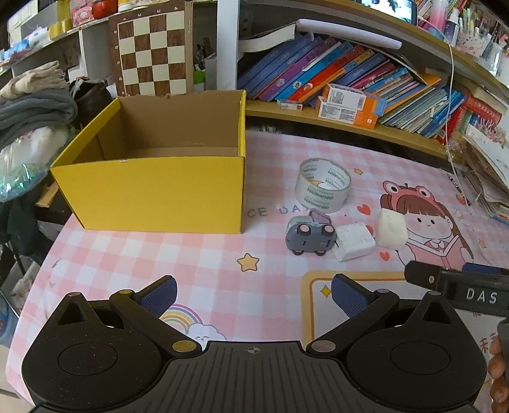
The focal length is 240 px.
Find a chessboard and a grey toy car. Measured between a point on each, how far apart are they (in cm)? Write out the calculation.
Chessboard: at (151, 39), depth ≈ 27.9 cm
Grey toy car: at (311, 233), depth ≈ 26.8 cm
Difference across the image ≈ 39.3 cm
Depth difference = 27.9 - 26.8 = 1.1 cm
Distance = √(difference across the image² + depth difference²) = √(39.3² + 1.1²) = 39.3 cm
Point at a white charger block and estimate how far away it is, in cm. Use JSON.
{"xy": [391, 231], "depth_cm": 29.4}
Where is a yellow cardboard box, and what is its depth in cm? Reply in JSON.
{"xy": [154, 164], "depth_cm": 21.7}
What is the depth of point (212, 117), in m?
0.39
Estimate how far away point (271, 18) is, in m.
0.51
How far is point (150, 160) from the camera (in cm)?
21.4
